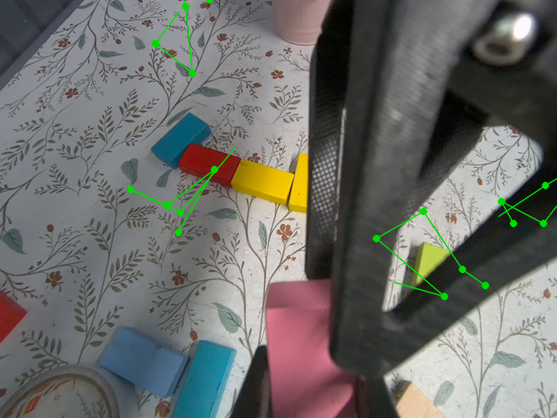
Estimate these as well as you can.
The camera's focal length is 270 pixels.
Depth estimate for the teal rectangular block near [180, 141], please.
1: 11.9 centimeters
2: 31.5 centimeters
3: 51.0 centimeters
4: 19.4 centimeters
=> 2
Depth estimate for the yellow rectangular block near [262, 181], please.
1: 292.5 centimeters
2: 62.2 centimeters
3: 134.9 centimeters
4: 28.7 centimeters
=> 4
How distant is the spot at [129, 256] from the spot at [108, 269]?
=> 2.0 centimeters
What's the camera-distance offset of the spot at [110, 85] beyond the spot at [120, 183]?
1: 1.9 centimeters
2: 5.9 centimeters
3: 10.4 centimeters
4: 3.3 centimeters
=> 2
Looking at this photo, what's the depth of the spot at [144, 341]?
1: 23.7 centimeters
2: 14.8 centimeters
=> 1
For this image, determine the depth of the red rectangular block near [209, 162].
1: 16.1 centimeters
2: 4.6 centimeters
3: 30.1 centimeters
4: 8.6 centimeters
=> 3
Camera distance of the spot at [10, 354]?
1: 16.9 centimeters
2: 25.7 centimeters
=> 2
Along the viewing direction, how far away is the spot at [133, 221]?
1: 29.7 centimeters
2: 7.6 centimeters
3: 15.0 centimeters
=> 1
